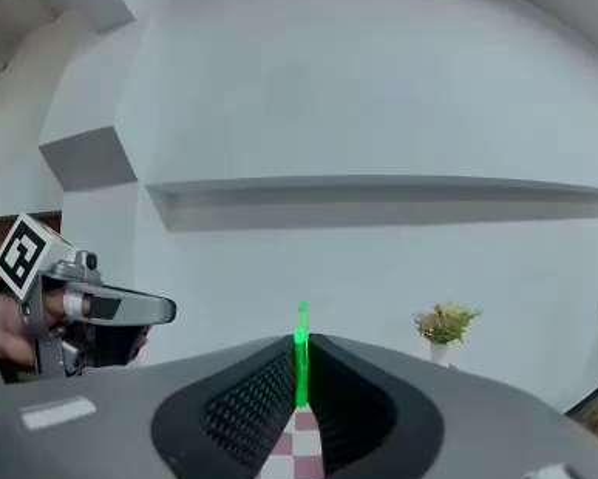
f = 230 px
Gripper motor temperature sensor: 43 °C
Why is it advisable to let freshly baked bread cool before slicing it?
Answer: Cooling allows the interior of the bread to set, so that it slices cleanly rather than becoming gummy.
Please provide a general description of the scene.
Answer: The photograph shows a room with pale walls and a long horizontal recess, viewed through a wide-angle camera above a gripper with dark jaws. A hand holds a grey device bearing a black-and-white square marker on the left, while a flower arrangement stands on the right. A checked pink and white surface is partly visible between the jaws.
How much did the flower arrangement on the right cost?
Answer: The price of the flower arrangement cannot be determined from the photograph.
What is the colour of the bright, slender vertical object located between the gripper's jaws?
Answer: Bright green
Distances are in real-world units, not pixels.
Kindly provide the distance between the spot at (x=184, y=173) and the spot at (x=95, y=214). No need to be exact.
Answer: 0.38 m
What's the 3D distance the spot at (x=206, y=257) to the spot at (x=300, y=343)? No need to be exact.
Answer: 0.83 m
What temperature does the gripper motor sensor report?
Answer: The gripper motor sensor reports a temperature of 43 °C.
